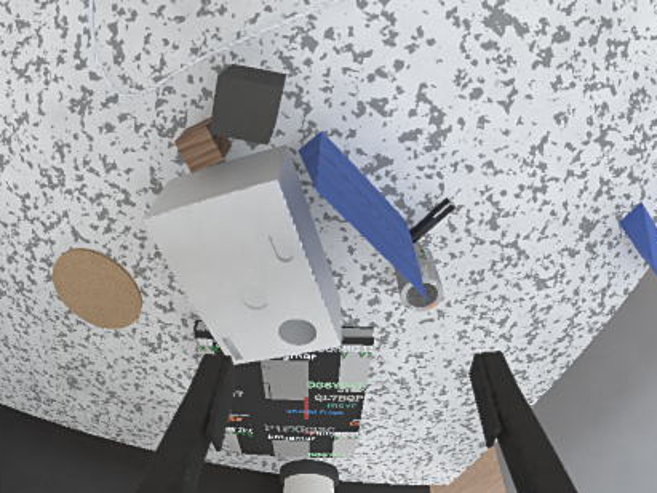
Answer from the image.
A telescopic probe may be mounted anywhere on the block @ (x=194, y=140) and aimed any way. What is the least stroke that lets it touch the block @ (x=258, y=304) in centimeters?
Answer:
0.8
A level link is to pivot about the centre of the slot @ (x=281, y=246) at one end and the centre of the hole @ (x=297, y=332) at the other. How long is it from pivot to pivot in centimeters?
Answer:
7.9
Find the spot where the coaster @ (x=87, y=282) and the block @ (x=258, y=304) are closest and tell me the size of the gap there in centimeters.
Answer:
8.2
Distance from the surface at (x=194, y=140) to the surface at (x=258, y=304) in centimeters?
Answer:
12.4
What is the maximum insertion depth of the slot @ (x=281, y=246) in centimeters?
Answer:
0.4
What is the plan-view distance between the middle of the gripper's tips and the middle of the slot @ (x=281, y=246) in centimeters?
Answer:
5.2
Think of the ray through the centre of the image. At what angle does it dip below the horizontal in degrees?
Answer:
55
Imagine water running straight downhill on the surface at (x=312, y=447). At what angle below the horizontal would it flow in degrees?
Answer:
0
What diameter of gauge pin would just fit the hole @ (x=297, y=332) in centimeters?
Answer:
2.9
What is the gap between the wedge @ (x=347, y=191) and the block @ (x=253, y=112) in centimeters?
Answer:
2.4
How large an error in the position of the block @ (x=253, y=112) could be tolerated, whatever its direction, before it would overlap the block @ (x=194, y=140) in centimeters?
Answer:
0.4
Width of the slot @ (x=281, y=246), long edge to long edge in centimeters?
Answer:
1.1
